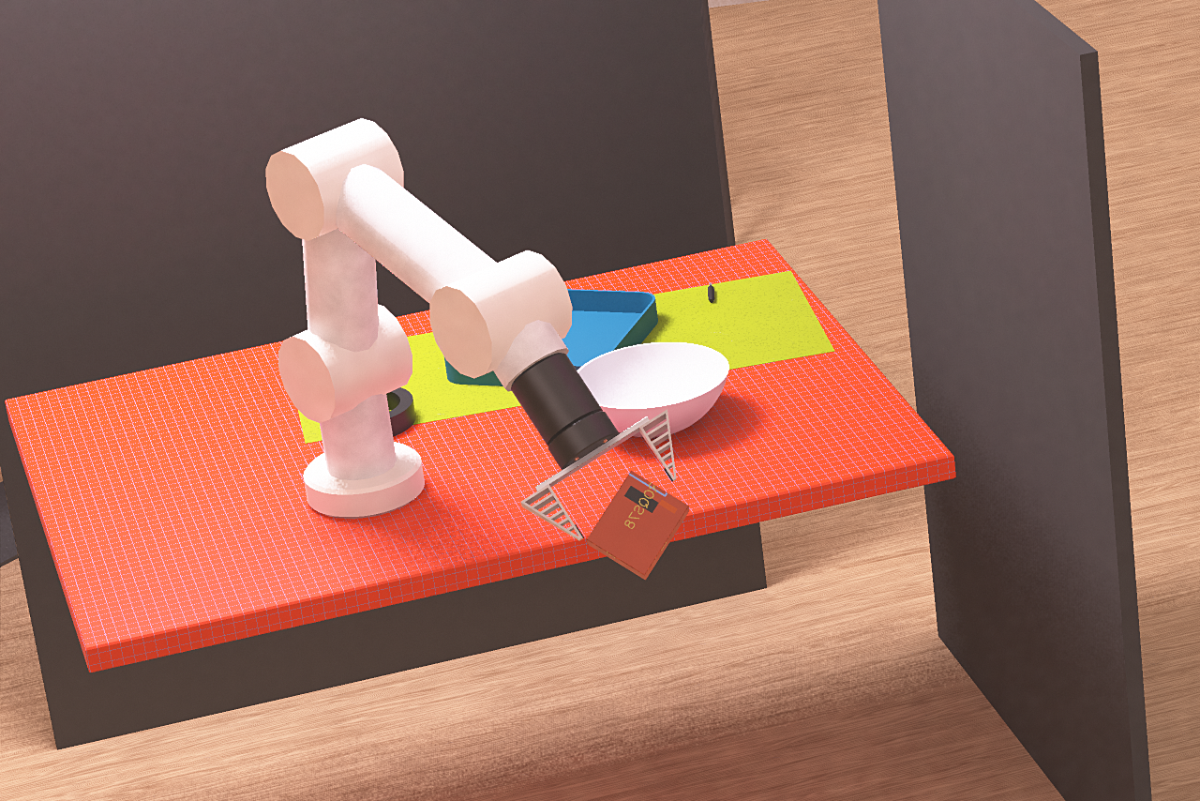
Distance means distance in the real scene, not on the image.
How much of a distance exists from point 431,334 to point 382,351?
1.581 ft

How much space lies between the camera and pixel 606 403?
453.9 centimetres

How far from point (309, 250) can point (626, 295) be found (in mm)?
622

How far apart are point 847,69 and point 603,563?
211.3cm

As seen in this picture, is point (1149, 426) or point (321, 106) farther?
point (1149, 426)

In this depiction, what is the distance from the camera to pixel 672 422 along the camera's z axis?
174.74 inches

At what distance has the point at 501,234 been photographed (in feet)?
16.907

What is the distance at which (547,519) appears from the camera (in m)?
4.059

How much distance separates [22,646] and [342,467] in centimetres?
130.3

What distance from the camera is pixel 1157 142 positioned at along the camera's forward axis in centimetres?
676.4

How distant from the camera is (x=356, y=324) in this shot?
14.140 feet

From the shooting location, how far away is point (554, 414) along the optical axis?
406.0 centimetres

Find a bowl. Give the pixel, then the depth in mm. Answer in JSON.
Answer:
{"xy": [656, 383], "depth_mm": 4568}

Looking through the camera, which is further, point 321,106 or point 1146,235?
point 1146,235

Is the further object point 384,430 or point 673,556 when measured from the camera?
point 673,556

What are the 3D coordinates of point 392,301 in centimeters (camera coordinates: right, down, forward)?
(-26.6, -12.7, 515.0)

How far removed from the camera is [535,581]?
535.3 cm

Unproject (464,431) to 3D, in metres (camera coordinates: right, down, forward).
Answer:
(-0.154, 0.036, 4.556)
